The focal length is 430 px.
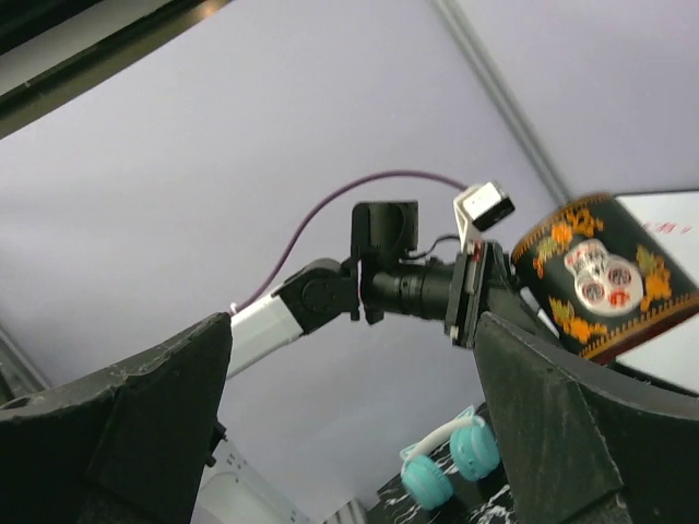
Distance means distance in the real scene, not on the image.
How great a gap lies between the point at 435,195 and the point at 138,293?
1.978 feet

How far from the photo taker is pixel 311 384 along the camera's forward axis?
83.6 cm

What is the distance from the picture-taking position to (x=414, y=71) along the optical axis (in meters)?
0.867

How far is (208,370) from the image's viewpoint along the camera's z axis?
126 mm

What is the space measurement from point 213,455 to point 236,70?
67.5 cm

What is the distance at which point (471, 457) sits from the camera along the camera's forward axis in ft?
2.202

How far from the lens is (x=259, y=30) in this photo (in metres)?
0.813

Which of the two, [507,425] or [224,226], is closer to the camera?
[507,425]

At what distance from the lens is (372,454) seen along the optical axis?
860 millimetres

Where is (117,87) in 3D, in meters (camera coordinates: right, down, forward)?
(-0.432, -0.327, 0.772)

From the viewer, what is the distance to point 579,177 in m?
0.862

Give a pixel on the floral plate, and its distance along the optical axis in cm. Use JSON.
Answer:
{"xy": [606, 273], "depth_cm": 31.5}

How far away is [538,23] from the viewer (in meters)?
0.719

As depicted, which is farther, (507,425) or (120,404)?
(507,425)

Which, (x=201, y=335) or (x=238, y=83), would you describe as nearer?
(x=201, y=335)

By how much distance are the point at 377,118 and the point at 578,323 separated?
0.643m

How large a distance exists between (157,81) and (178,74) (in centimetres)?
3.9

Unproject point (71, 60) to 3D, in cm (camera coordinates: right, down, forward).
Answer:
(-126.1, -92.1, 188.7)
